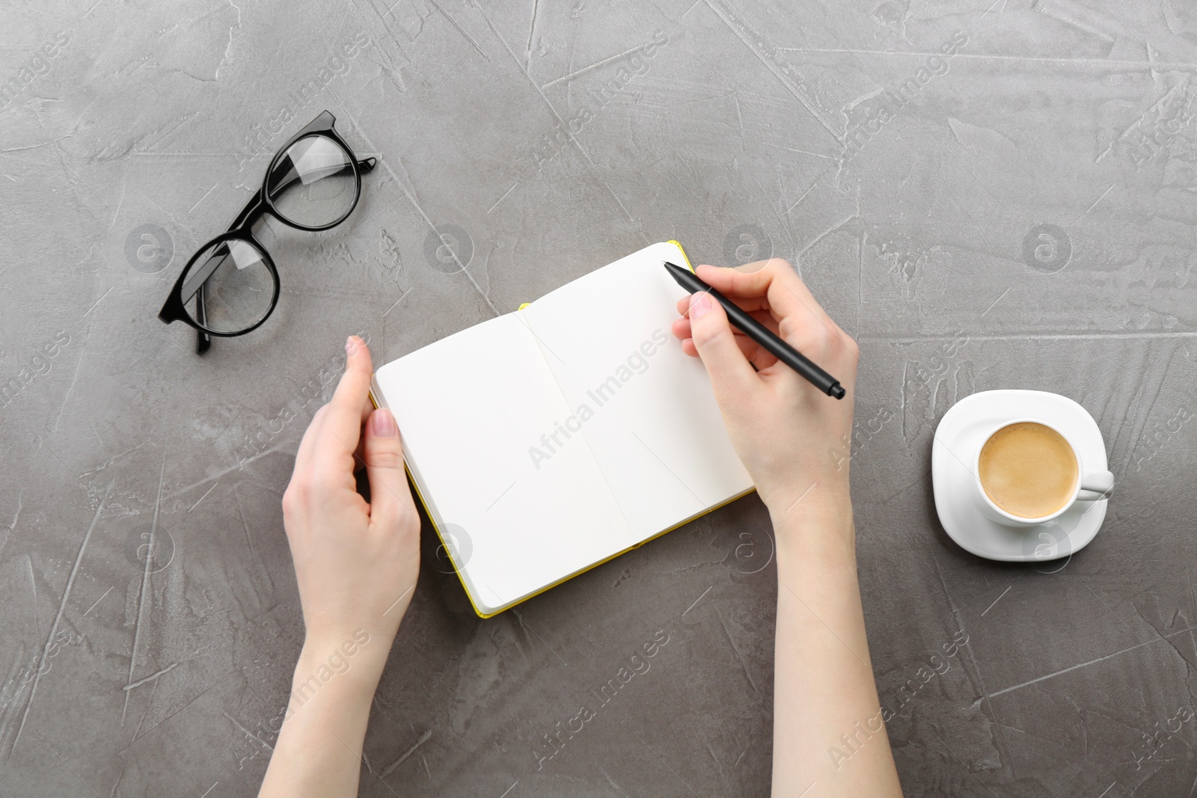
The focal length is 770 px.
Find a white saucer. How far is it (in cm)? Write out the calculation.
Location: (963, 484)
Edge pixels: (972, 395), (1052, 559)
Apparent size = √((1052 − 972)² + (559 − 395)²) = 182 px
Actual size ≈ 11.1 cm
Distance from the camera = focal length × actual size / apparent size = 770 × 11.1 / 182 = 47.0 cm
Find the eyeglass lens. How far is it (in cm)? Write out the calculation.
Location: (230, 287)
Edge pixels: (207, 328), (251, 243)
Apparent size = √((251 − 207)² + (328 − 243)²) = 96 px
Actual size ≈ 5.9 cm
Distance from the camera = focal length × actual size / apparent size = 770 × 5.9 / 96 = 47.3 cm
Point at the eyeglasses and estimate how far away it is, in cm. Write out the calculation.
Location: (242, 259)
Edge pixels: (197, 351), (343, 140)
Apparent size = √((343 − 197)² + (351 − 140)²) = 257 px
Actual size ≈ 15.8 cm
Distance from the camera = focal length × actual size / apparent size = 770 × 15.8 / 257 = 47.3 cm
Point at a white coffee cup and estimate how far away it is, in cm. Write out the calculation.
Location: (1080, 487)
Edge pixels: (973, 482), (1113, 482)
Apparent size = 1113 − 973 = 140 px
Actual size ≈ 7.7 cm
Distance from the camera = focal length × actual size / apparent size = 770 × 7.7 / 140 = 42.4 cm
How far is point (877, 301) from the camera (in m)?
0.50
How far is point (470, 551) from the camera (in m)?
0.44
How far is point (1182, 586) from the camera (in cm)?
48.9
